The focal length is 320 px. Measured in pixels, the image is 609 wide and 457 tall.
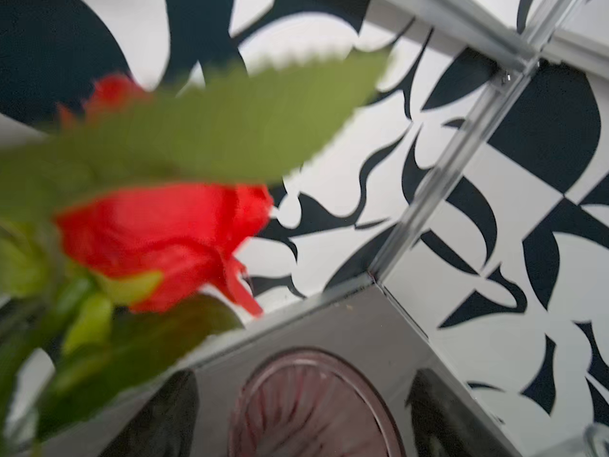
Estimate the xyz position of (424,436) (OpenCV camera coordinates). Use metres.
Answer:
(0.031, 0.050, 0.089)

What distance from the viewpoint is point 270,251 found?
1.349 ft

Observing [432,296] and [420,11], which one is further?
[432,296]

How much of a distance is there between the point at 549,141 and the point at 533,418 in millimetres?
401

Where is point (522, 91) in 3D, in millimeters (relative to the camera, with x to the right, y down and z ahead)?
(324, -191, 473)

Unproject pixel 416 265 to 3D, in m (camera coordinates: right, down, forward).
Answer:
(0.217, 0.064, 0.638)

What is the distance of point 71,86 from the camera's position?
0.174 metres

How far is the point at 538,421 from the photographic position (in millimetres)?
529

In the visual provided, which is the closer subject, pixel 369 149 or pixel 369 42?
pixel 369 42

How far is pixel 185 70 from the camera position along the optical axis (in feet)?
0.673

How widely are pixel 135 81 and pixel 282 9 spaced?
110 millimetres

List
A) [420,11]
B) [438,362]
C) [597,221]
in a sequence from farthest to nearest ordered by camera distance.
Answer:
[438,362] > [597,221] > [420,11]

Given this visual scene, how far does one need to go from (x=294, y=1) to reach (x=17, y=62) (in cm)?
16.7

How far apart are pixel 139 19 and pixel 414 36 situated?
0.260m

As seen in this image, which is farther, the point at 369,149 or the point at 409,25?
the point at 369,149

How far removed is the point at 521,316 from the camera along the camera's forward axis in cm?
52.3

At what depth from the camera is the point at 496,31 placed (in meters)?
0.337

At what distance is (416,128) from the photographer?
1.442 feet

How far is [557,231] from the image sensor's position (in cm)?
47.2

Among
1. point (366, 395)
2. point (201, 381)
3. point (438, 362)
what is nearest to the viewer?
point (366, 395)

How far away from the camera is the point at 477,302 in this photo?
1.860ft

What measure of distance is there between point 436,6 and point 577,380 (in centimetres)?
51.9

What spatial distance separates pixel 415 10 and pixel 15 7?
0.254m
